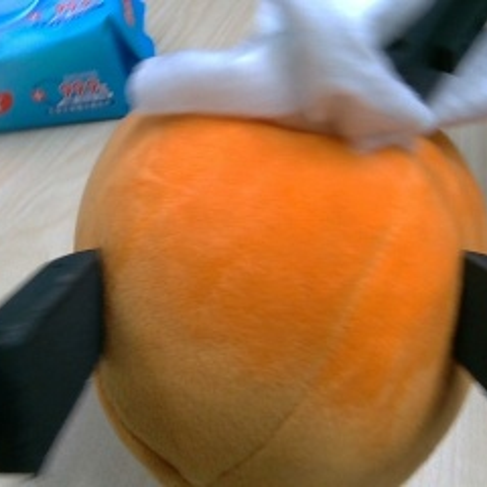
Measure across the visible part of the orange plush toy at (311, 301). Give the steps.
True span ≈ 6.5 cm
Edges: (107, 292), (456, 309)
Span in pixels = sqrt((456 - 107)^2 + (309 - 292)^2) = 349 px
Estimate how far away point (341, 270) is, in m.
0.072
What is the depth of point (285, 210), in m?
0.075
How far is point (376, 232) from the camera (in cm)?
7.5
